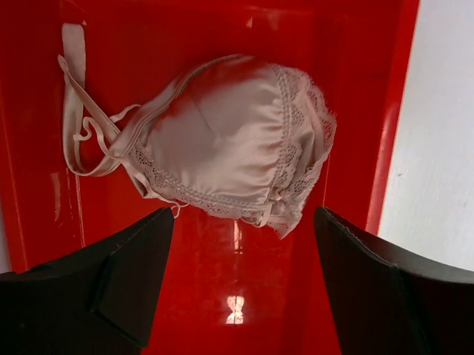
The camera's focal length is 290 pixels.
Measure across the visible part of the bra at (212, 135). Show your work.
Physical size ~ 23.9 cm
Opposite edges: (64, 108), (326, 157)
Size in pixels = sqrt((326 - 64)**2 + (157 - 108)**2) = 267 px
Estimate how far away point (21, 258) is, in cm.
22.3
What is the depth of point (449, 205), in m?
0.315
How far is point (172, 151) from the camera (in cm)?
24.9
